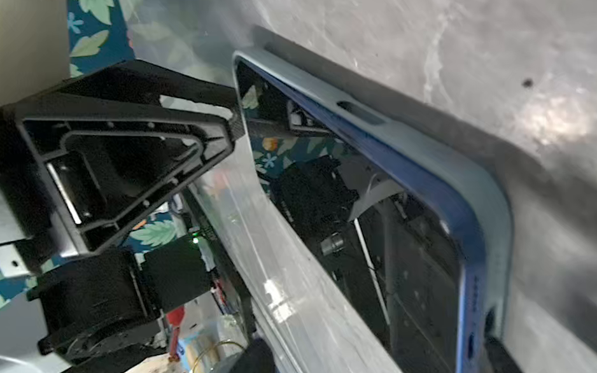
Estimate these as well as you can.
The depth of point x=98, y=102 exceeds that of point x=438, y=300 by 4 inches.
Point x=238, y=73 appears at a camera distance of 7 inches.
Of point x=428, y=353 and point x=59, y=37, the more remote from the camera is point x=59, y=37.
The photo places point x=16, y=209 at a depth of 8 inches.
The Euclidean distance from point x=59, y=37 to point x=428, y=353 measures 8 inches.
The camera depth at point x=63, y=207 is 8 inches.
